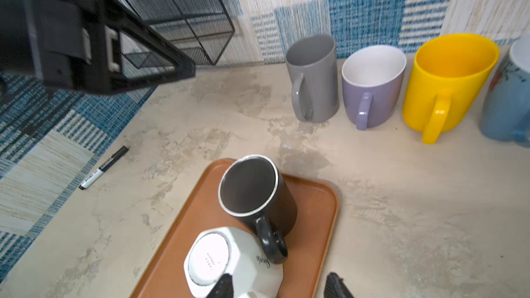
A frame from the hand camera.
When pixel columns are numbered from the left, which object has the smaller column index, the white mug at 226,250 or the light blue mug at 508,113?
A: the light blue mug
B: the white mug
B
If a lamp at the camera lit two equally pale objects, which would get more light, the grey mug at 310,55 or the white mug at 226,250?
A: the white mug
B: the grey mug
A
Starting at the light blue mug at 508,113 in the picture, which horizontal direction leads toward the white mug at 226,250, left or right?
A: left
B: right
A
